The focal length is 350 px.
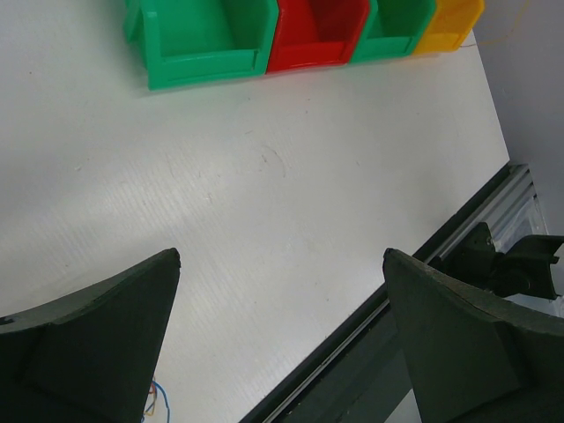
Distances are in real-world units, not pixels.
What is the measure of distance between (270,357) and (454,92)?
51.7 centimetres

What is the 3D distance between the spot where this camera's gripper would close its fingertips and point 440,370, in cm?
7.5

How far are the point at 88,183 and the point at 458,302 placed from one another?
0.30m

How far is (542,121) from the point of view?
0.65 m

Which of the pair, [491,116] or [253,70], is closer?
[253,70]

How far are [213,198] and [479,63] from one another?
0.57 metres

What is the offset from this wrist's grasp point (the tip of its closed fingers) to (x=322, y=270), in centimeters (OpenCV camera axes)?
(4.9, 5.0, 28.2)

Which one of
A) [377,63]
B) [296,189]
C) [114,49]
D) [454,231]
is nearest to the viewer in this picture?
[114,49]

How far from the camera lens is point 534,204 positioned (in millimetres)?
725

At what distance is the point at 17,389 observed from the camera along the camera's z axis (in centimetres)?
6.1

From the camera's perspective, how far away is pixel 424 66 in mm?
540

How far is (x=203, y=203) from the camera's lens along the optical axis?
35.2 cm

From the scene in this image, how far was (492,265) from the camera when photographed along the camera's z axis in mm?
514

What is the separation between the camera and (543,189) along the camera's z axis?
715 mm

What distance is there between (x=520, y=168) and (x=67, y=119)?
793 mm

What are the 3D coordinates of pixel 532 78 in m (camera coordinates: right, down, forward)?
(0.457, -0.254, 0.629)

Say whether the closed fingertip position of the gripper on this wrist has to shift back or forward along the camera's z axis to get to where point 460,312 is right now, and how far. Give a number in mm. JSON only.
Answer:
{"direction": "back", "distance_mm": 66}

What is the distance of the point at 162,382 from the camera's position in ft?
1.08

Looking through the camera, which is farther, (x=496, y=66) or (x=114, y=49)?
(x=496, y=66)

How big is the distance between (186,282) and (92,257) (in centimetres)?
8.7

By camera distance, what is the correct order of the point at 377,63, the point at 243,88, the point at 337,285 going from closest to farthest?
1. the point at 243,88
2. the point at 337,285
3. the point at 377,63

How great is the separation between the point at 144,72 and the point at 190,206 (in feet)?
0.44

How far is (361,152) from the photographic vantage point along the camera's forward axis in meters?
0.47

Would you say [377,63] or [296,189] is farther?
[377,63]

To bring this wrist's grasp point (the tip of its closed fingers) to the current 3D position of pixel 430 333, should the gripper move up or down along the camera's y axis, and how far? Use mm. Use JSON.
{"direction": "down", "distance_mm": 17}

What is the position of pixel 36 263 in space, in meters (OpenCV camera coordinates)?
(-0.201, 0.037, 0.278)

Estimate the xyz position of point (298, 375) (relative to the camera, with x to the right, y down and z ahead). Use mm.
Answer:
(17, 191, 414)
